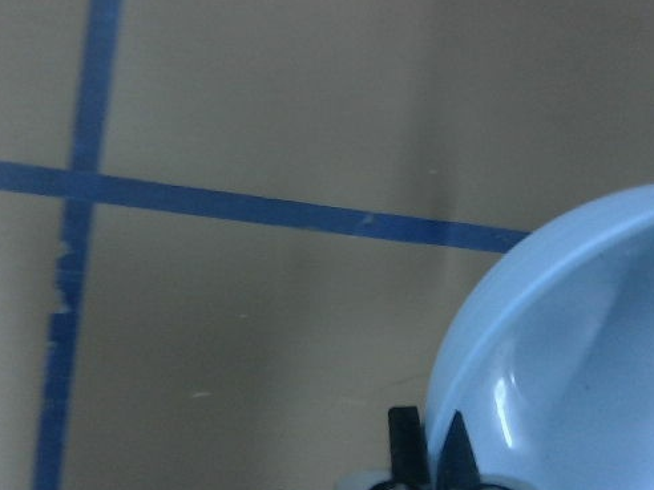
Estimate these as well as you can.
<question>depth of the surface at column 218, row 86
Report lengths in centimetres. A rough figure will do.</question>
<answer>approximately 22 cm</answer>
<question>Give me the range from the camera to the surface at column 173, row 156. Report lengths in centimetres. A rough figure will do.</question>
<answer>approximately 22 cm</answer>
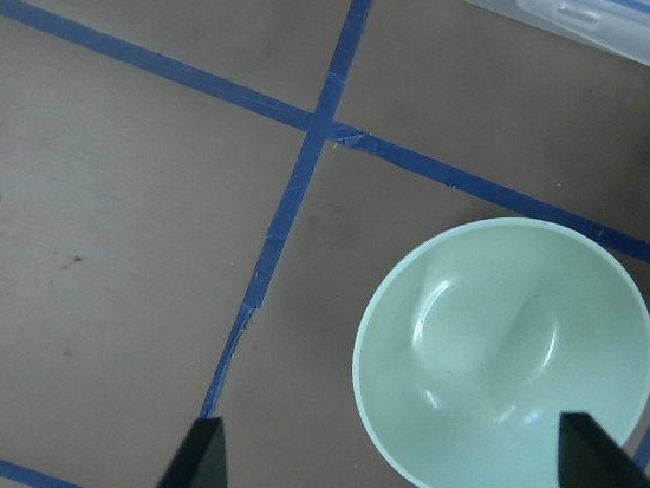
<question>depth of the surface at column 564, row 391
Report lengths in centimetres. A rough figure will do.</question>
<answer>approximately 28 cm</answer>
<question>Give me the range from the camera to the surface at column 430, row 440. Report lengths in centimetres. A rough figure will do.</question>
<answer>approximately 28 cm</answer>
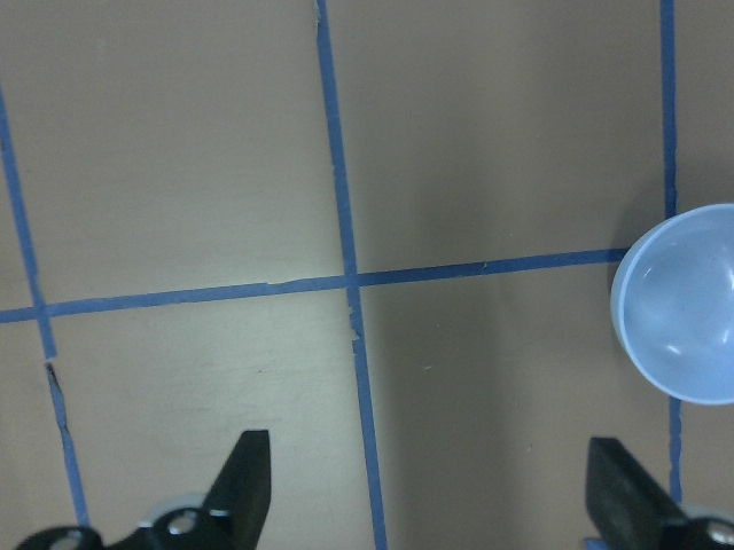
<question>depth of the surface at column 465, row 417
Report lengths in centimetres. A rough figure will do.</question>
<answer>approximately 42 cm</answer>
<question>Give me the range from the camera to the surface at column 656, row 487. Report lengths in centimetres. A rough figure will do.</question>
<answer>approximately 12 cm</answer>
